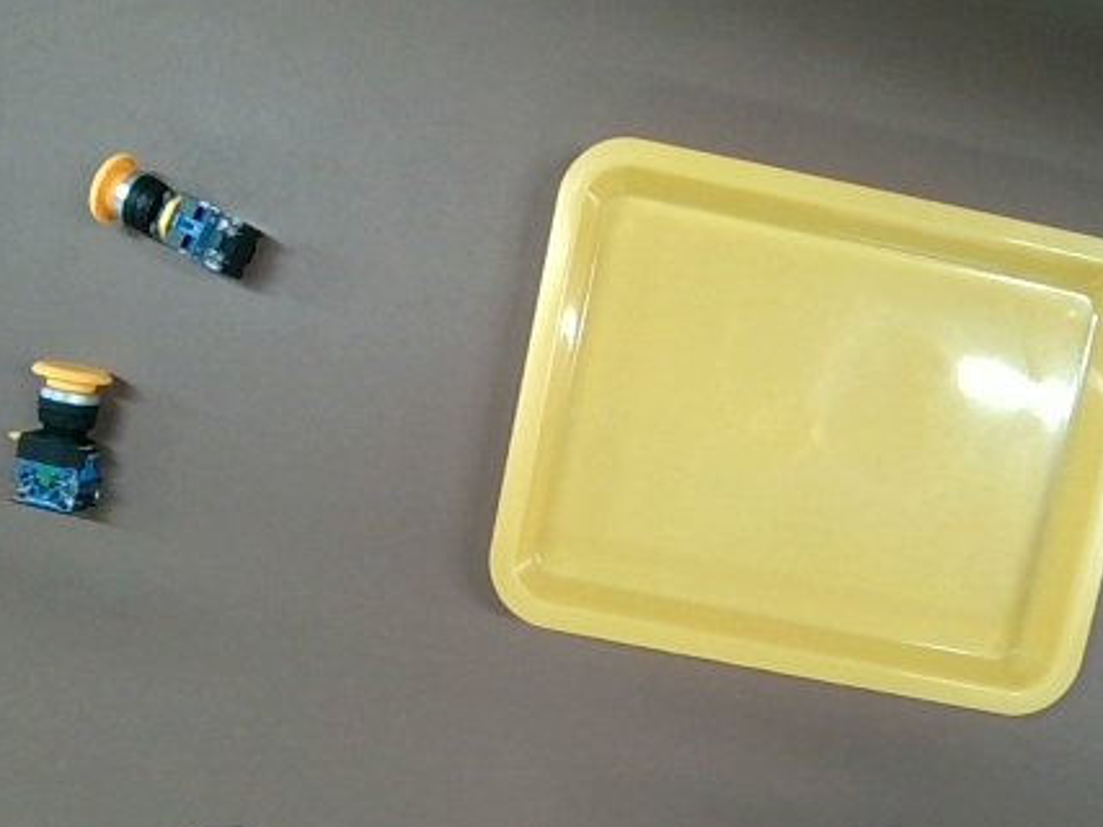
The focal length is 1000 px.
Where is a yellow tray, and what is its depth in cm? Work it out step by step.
Pixel: (817, 427)
Edge pixels: (777, 672), (873, 190)
Span in the image = √((873 − 777)² + (672 − 190)²) = 491 px
Physical span ≈ 26.6 cm
Depth = focal length × physical span / span in the image = 1000 × 26.6 / 491 = 54.2 cm
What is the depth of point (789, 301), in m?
0.556
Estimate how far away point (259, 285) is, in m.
0.551
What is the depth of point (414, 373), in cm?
55.7
